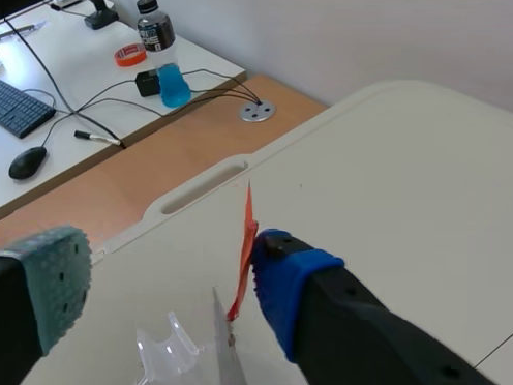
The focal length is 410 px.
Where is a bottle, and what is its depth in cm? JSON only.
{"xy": [155, 27], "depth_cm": 80.8}
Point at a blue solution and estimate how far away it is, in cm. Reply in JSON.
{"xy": [176, 92], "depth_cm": 94.5}
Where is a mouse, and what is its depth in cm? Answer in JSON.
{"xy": [24, 167], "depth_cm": 88.4}
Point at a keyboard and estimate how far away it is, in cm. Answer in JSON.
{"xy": [14, 110], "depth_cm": 109.1}
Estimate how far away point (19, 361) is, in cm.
10.4
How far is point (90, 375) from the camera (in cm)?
30.9
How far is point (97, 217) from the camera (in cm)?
76.7
